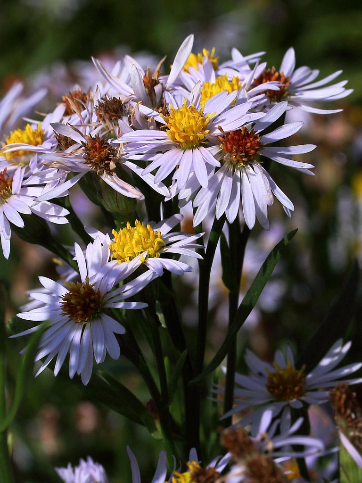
The camera sees the yellow disc floret seen at (135, 242) at a depth of 15 cm.
From the viewpoint of this photo, the green flower stem seen at (201, 330) is 16 cm away.
From the lens, the white daisy-like flower seen at (82, 312) is about 15 cm away.
